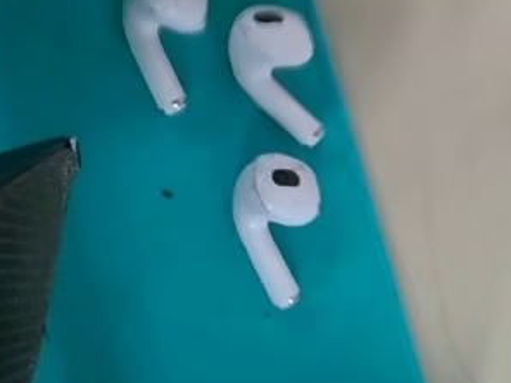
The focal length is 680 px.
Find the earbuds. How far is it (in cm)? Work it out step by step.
Position in the image: (256, 95)
Opposite edges: (266, 6), (279, 124)
Apparent size = sqrt((279 - 266)**2 + (124 - 6)**2) = 119 px
Physical size ~ 2.9 cm
Depth = focal length * physical size / apparent size = 680 * 2.9 / 119 = 16.6 cm
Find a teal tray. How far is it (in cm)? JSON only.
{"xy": [187, 382], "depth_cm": 15.4}
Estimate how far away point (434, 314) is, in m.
0.17
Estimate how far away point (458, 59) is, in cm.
18.4
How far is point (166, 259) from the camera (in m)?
0.16
